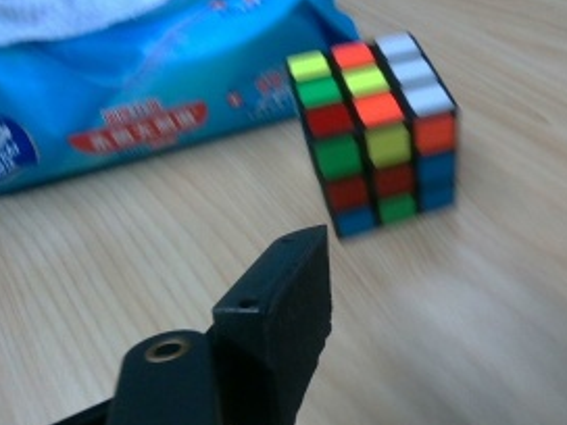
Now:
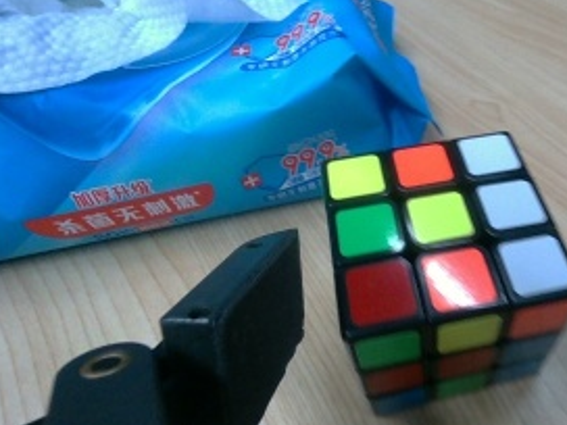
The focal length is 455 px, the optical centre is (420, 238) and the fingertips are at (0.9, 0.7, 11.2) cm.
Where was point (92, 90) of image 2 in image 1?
[113, 35]
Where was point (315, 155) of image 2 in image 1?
[281, 80]
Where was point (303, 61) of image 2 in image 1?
[264, 5]
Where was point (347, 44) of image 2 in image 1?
out of view
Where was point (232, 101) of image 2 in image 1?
[216, 36]
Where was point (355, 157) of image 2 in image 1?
[305, 51]
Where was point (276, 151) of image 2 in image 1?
[251, 75]
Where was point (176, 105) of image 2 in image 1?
[176, 41]
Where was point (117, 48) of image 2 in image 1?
[127, 4]
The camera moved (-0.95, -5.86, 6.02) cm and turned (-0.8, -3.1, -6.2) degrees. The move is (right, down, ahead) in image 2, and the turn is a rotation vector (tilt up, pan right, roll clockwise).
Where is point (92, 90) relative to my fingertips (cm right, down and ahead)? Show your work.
In image 1: (113, 35)
Lens distortion: small
With the camera's turn undone = (113, 35) rotated by (0.8, 3.1, 6.2) degrees = (169, 4)
Shift in y = 4 - 90 = -86 px
Pixels from centre = 4 - 238 = -234 px
Depth = (focal length * move down - pixels from centre * move ahead) / shift = (455 * (-5.86) - (-234) * 6.02) / (-86) = (-2666.3 - (-1408.68)) / (-86) = -1257.62 / (-86) = 14.6 cm
Right of the camera ≈ -10.6 cm
Down from the camera ≈ -4.9 cm
From the fingertips = (right, down, depth) - fingertips = (-10.6, -4.9, 14.6) - (0.9, 0.7, 11.2) = (-11.5, -5.6, 3.4) cm
Between the fingers? no
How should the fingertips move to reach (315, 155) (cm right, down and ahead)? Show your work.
In image 1: (281, 80)
Lens distortion: small
With the camera's turn undone = (281, 80) rotated by (0.8, 3.1, 6.2) degrees = (325, 62)
Shift in y = 62 - 155 = -93 px
Pixels from centre = 62 - 238 = -176 px
Depth = (focal length * move down - pixels from centre * move ahead) / shift = (455 * (-5.86) - (-176) * 6.02) / (-93) = (-2666.3 - (-1059.52)) / (-93) = -1606.78 / (-93) = 17.3 cm
Right of the camera = (x - centre x) * depth / focal length = (315 - 420) * 17.3 / 455 = -4.0 cm
Down from the camera = (y - centre y) * depth / focal length = (155 - 238) * 17.3 / 455 = -3.2 cm
From the fingertips = (right, down, depth) - fingertips = (-4.0, -3.2, 17.3) - (0.9, 0.7, 11.2) = (-4.9, -3.9, 6.1) cm
Between the fingers? no
